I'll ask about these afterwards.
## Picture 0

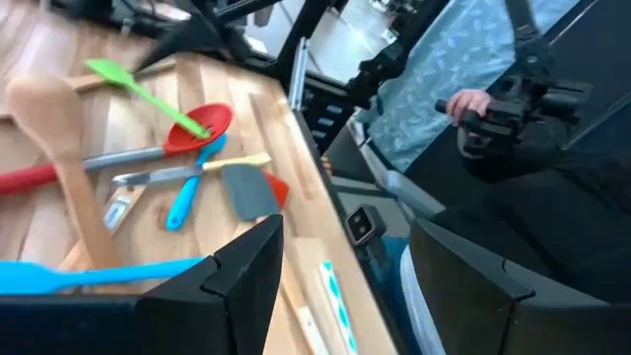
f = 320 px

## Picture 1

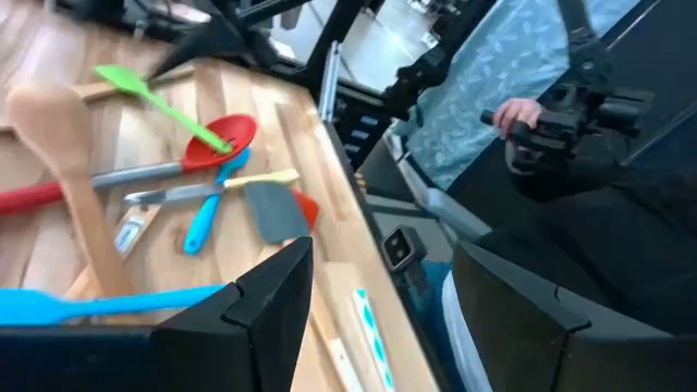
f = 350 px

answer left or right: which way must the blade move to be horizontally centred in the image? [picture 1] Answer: right
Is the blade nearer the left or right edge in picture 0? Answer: left
